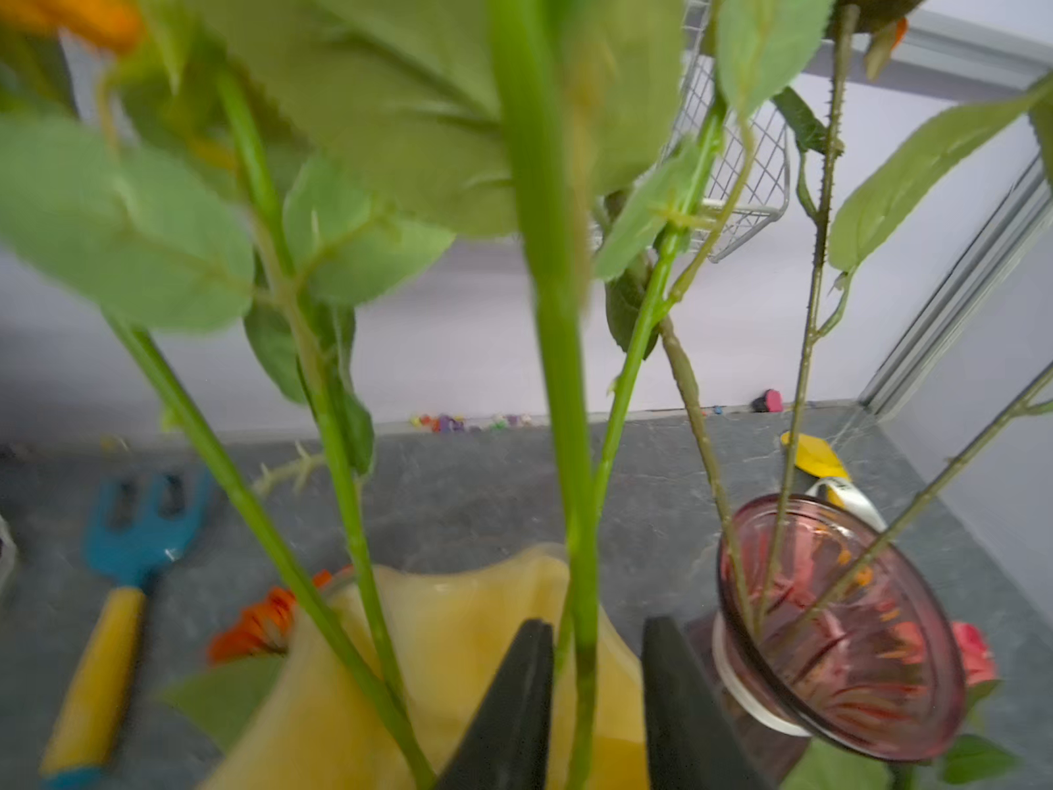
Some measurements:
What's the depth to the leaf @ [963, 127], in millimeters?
about 157 mm
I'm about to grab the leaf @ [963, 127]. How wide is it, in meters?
about 0.019 m
